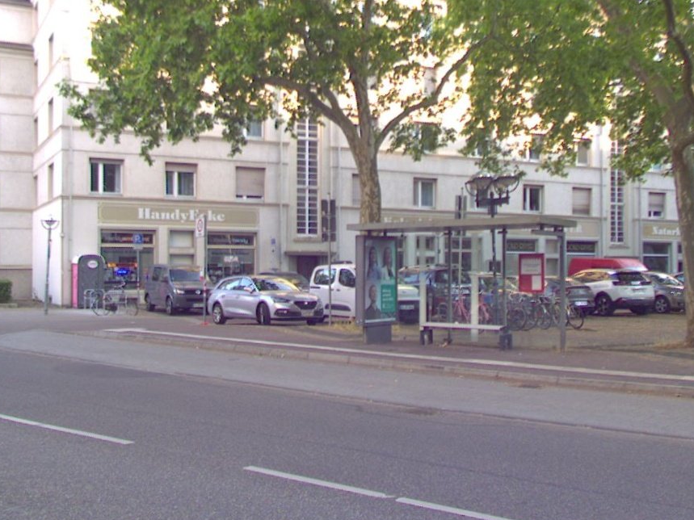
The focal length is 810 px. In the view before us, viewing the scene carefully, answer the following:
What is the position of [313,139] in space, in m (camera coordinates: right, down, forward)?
(-1.87, -6.21, 42.65)

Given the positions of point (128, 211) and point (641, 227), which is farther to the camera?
point (641, 227)

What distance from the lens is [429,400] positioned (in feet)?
36.0

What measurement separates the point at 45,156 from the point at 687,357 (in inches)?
1272

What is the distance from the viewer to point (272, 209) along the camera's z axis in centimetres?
3985

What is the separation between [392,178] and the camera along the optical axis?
43.3 m

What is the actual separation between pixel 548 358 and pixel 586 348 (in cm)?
216

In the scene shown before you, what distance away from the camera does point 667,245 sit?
5418cm

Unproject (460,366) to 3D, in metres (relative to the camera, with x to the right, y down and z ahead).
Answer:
(1.89, 1.74, 13.71)

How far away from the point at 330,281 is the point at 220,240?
23.4m

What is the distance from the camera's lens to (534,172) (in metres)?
48.2

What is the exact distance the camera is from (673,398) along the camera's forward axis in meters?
11.2

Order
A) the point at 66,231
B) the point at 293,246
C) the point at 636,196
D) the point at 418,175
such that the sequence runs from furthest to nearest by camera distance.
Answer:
1. the point at 636,196
2. the point at 418,175
3. the point at 293,246
4. the point at 66,231

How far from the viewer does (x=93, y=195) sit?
35.7 metres

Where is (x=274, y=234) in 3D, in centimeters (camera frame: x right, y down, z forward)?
(-367, -123, 3982)

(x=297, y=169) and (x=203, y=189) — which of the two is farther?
(x=297, y=169)

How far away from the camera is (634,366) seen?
527 inches

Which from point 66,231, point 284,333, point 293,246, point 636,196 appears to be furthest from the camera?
point 636,196

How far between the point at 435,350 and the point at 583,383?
4.02 meters

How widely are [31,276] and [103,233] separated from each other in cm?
911

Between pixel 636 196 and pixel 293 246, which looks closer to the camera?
pixel 293 246

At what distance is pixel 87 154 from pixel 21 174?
30.1ft

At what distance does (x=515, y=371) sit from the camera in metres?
13.2
